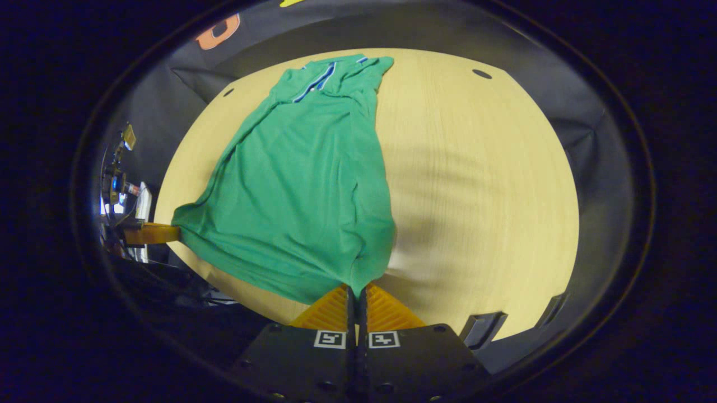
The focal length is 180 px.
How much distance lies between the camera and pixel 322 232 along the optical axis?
16.6 cm

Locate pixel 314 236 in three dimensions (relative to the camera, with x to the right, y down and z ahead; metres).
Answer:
(-0.043, 0.033, 0.166)

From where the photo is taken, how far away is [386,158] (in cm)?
17.2

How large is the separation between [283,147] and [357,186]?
0.12 metres

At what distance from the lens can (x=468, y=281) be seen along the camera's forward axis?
0.429ft

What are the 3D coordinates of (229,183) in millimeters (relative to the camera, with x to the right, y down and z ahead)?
(-192, -39, 213)

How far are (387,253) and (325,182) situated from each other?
0.323 ft

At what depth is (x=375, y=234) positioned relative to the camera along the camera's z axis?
153mm

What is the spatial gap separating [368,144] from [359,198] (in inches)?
2.65

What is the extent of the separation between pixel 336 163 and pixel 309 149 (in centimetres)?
4.3

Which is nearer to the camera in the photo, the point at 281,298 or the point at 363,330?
the point at 363,330

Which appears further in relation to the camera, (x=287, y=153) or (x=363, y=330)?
(x=287, y=153)

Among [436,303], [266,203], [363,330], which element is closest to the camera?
[363,330]

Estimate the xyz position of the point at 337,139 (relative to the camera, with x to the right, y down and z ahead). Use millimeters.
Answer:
(-24, -85, 184)

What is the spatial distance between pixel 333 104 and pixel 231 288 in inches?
13.11

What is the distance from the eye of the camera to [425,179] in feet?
0.52

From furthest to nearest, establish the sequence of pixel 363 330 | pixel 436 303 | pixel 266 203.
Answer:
pixel 266 203, pixel 436 303, pixel 363 330

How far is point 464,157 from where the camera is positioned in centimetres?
15.3

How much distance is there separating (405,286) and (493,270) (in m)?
0.09

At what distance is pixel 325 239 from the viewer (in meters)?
0.16

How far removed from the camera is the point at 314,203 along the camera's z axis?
0.18 m

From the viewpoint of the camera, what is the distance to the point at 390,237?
15.4 cm
